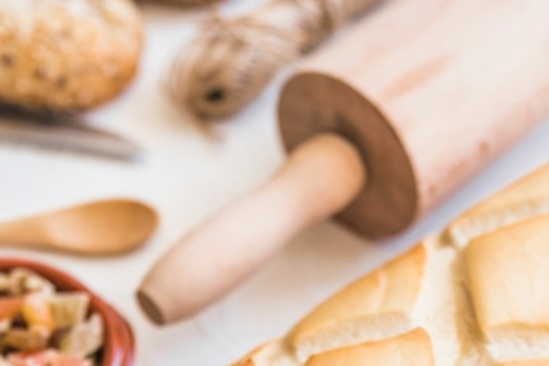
Q1. I'd like to know the width of the rolling pin handle near (251, 228). A rough figure will do.
A1. about 1 inch

Q2. Length of the rolling pin handle near (251, 228) (longest side)? A rough figure will do.
A2. about 4 inches

Q3. depth from camera for the brown twine string near (294, 20)
A rough figure will do.
A3. about 28 inches

Q4. camera to the rolling pin handle near (251, 228) distance pls
A rough figure will do.
A4. about 24 inches

